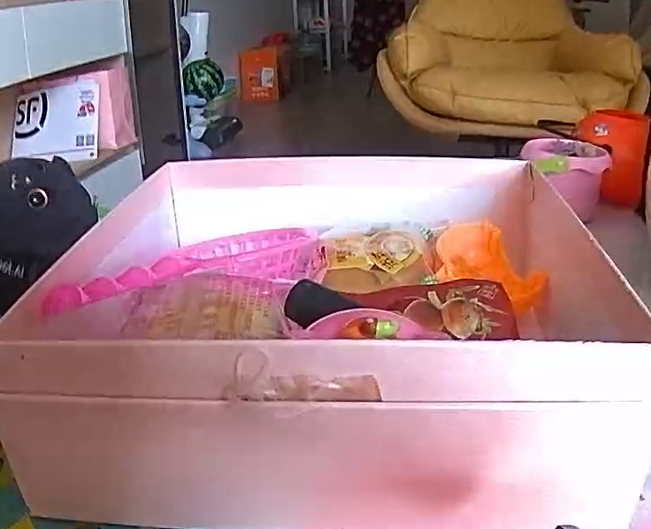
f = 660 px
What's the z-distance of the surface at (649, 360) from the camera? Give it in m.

0.158

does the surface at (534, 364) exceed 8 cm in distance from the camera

Yep.

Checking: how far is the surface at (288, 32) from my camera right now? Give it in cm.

495.6

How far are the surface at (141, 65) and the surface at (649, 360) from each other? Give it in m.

2.260

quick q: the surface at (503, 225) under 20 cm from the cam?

Nope.

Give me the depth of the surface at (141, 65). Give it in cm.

217.7

